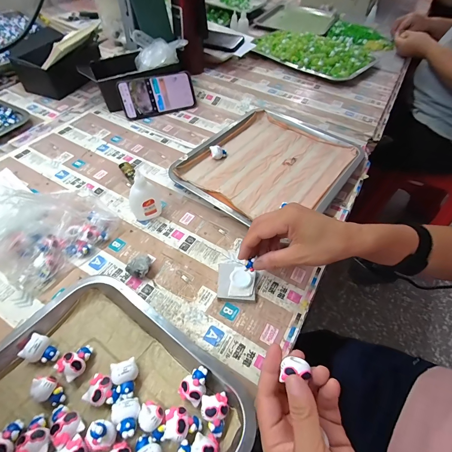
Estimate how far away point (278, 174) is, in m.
0.521
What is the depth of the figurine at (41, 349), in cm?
29.5
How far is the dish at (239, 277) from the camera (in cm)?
36.6
